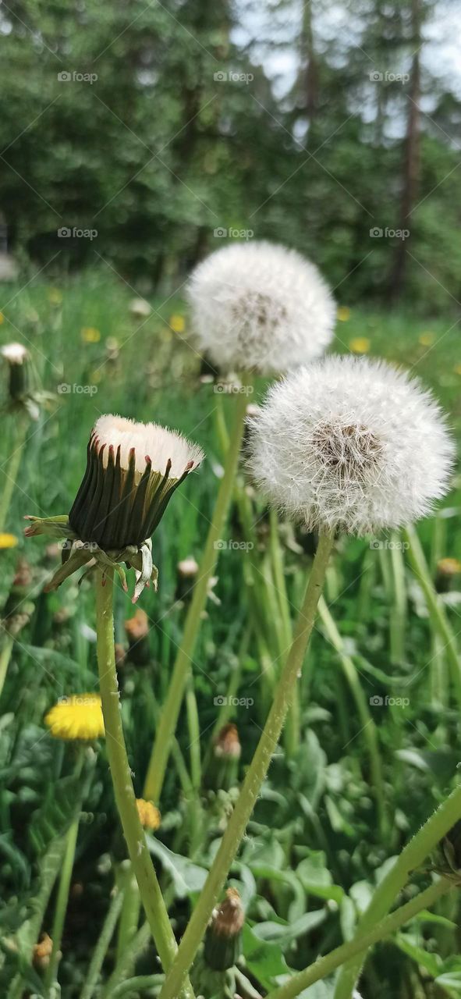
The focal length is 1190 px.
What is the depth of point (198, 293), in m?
0.397
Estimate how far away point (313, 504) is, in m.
0.260
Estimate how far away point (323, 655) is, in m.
0.460
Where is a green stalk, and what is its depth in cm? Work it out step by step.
Location: (193, 610)
Opposite edges: (152, 799), (247, 380)
Apparent size = √((247 - 152)² + (799 - 380)²) = 430 px
True size ≈ 12.3 cm
Distance = focal length · true size / apparent size = 1190 · 12.3 / 430 = 34.0 cm
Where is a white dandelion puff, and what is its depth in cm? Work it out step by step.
Location: (351, 446)
Opposite edges: (252, 432), (451, 460)
Apparent size = √((451 - 252)² + (460 - 432)²) = 201 px
True size ≈ 4.5 cm
Distance = focal length · true size / apparent size = 1190 · 4.5 / 201 = 26.6 cm
